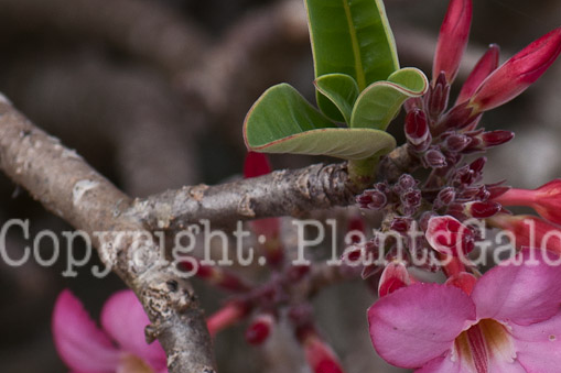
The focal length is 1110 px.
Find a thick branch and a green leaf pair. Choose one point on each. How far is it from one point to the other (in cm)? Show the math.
Thick branch: at (260, 196), depth ≈ 24.7 cm
Green leaf pair: at (337, 51), depth ≈ 24.8 cm
Gap across the image ≈ 3.7 cm
Depth gap = 24.8 - 24.7 = 0.1 cm
Distance = √(gap across the image² + depth gap²) = √(3.7² + 0.1²) = 3.7 cm
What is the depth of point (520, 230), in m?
0.258
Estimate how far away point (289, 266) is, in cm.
32.3
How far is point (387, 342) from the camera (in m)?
0.226
